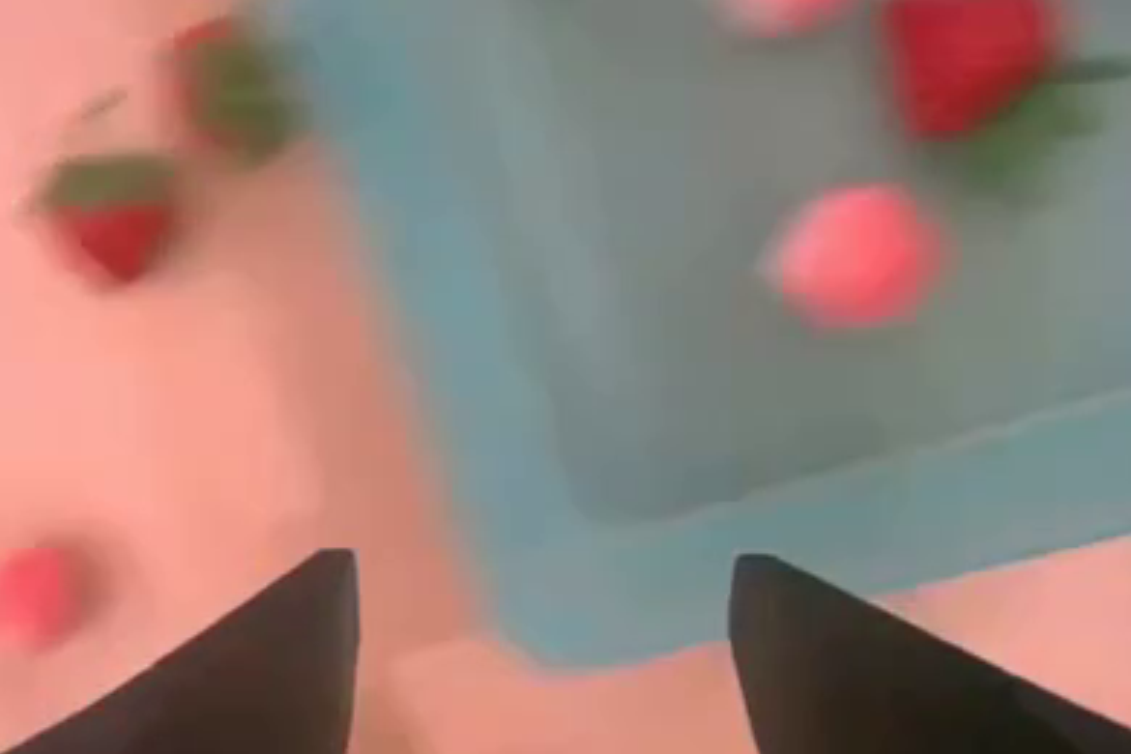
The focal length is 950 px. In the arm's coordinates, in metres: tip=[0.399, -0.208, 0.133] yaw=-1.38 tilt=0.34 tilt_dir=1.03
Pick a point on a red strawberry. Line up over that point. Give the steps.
Red strawberry: pixel (970, 30)
Spot straight below the gripper: (634, 466)
Gap right in the image ~ 0.066 m
Gap up in the image ~ 0.093 m
Image right, in the arm's axes = (cos(yaw), sin(yaw)) = (cos(-1.38), sin(-1.38)) = (0.190, -0.982)
Image up, in the arm's axes = (-sin(yaw), cos(yaw)) = (0.982, 0.190)
Move = gap right * image right + gap up * image up = 0.066 * (0.190, -0.982) + 0.093 * (0.982, 0.190) = (0.104, -0.047) m
Goal = tip + move = (0.399, -0.208) + (0.104, -0.047) = (0.503, -0.255) m
Length of the move = sqrt(0.104**2 + (-0.047)**2) = 0.114 m
Already lined up (within 0.02 m)? 0.114 >= 0.02, so no
